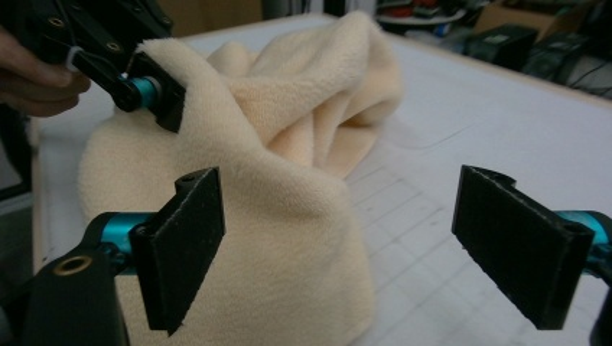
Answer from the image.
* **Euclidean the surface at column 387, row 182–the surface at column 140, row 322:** 0.184 m.
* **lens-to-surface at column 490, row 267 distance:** 0.087 m.
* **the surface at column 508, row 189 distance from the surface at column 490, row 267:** 0.023 m.
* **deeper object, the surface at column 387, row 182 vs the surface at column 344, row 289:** The surface at column 387, row 182.
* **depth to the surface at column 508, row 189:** 0.082 m.
